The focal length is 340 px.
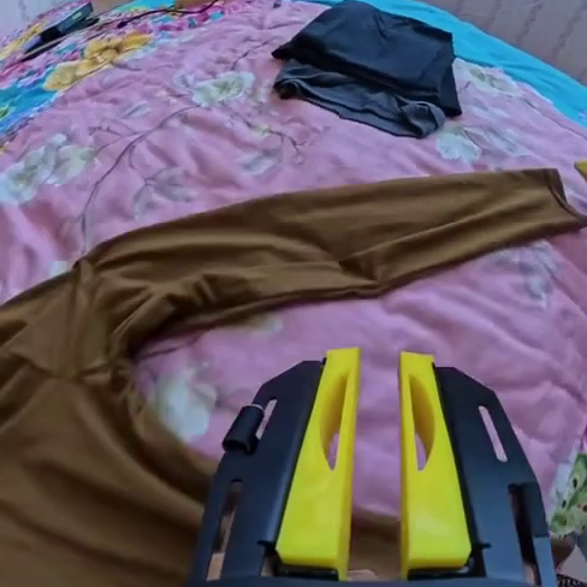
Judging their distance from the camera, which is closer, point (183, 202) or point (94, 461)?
point (94, 461)

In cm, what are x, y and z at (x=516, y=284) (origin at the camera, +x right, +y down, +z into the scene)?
(20.9, -1.5, 27.6)

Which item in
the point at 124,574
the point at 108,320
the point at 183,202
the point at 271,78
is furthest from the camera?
the point at 271,78

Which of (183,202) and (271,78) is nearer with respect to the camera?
(183,202)

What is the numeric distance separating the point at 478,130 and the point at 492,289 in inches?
10.24

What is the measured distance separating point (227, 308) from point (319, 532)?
0.220 metres

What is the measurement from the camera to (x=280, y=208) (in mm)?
318

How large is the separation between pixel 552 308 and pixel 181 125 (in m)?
0.460

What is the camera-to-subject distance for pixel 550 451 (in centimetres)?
20.5

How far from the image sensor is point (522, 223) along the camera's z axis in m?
0.307

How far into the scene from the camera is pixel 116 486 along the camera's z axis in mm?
199

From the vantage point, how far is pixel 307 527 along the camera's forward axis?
0.060 metres

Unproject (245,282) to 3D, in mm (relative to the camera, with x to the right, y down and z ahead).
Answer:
(-38, -10, 274)

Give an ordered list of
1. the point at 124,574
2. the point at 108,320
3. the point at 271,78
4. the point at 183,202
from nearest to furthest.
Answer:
the point at 124,574, the point at 108,320, the point at 183,202, the point at 271,78

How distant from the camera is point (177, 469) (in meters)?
0.205

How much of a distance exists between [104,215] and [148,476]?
0.824ft

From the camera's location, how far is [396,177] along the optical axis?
33.7 centimetres

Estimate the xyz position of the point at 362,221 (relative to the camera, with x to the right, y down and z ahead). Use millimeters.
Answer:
(61, -67, 306)

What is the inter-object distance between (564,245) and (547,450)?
0.237 meters

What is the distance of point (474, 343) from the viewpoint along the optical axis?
0.814 feet

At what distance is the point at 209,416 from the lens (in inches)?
9.19

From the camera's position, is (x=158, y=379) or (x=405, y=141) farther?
(x=405, y=141)

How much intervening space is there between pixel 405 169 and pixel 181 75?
0.370m
